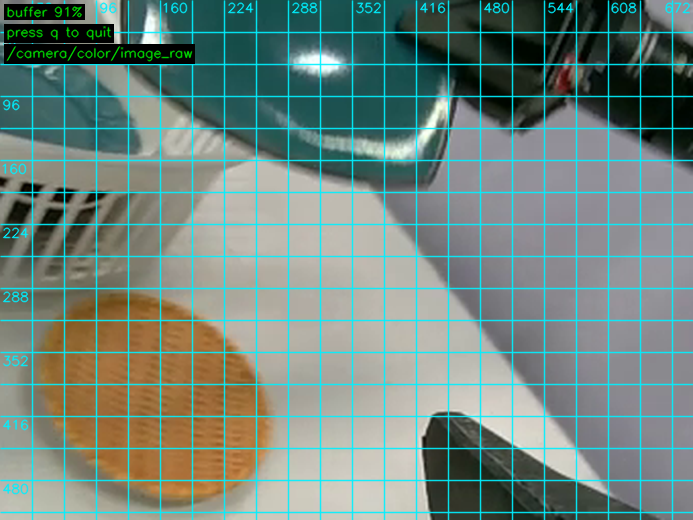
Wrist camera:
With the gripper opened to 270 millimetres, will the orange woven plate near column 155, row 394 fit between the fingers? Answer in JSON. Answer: {"answer": true}
